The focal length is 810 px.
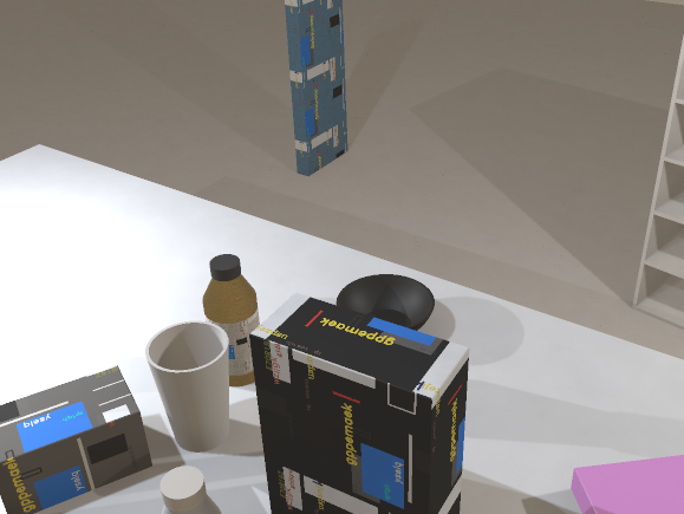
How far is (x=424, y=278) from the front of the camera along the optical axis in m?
1.010

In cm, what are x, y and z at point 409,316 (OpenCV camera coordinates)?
(7.8, 6.8, 93.6)

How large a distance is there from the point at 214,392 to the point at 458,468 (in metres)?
0.238

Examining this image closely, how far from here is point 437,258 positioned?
2402 mm

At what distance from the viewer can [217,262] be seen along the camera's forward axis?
800mm

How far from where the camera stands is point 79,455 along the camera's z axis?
0.714 m

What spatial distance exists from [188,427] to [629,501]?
39.2 cm

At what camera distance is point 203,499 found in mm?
564

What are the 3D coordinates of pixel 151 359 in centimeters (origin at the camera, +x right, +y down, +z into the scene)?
(-17.3, 9.4, 74.0)

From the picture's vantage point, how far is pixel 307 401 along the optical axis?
59.3 centimetres

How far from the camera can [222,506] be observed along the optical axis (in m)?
0.718

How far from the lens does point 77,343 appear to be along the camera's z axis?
0.925m

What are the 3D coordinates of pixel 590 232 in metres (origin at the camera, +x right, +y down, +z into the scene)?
(0.768, -0.077, 2.495)

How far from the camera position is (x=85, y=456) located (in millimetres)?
718
